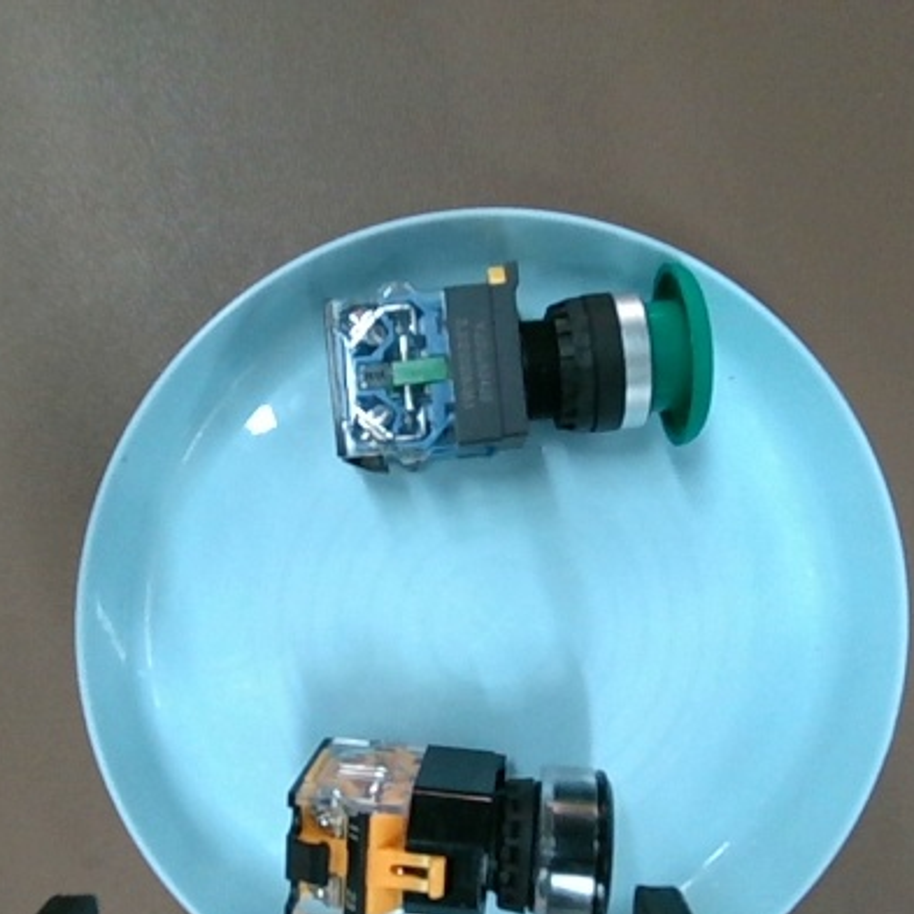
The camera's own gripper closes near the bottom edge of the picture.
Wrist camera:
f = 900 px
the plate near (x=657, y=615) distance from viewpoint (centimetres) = 21.4
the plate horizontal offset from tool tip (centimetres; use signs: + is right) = 6.4
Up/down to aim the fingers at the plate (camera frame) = up
